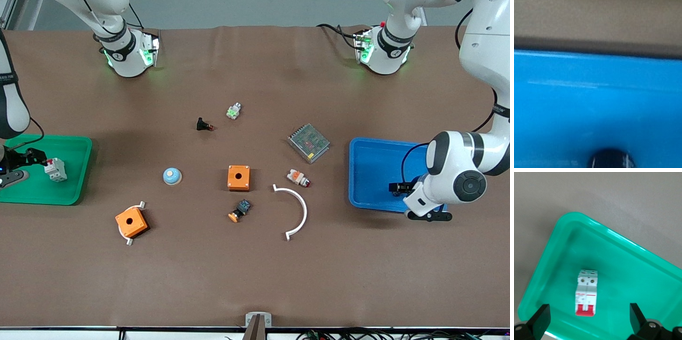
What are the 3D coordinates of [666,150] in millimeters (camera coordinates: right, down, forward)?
(39, 38, 191)

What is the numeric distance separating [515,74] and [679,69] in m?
0.071

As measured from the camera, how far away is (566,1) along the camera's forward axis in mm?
169

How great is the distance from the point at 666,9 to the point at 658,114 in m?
0.055

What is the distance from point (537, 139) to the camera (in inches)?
7.69

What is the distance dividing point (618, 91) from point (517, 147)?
7.0 cm

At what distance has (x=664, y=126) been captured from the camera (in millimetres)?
186

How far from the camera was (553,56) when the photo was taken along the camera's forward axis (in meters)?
0.146

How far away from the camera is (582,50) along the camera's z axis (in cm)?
17.7

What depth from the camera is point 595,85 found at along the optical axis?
150 mm

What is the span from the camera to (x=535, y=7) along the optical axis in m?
0.171

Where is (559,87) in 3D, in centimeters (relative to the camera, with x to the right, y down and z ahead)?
(-2.0, 0.2, 18.3)

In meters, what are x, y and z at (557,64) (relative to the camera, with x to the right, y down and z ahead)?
(-0.017, -0.008, 0.147)

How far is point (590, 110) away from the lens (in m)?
0.186

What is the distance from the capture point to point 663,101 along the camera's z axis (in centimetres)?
18.1
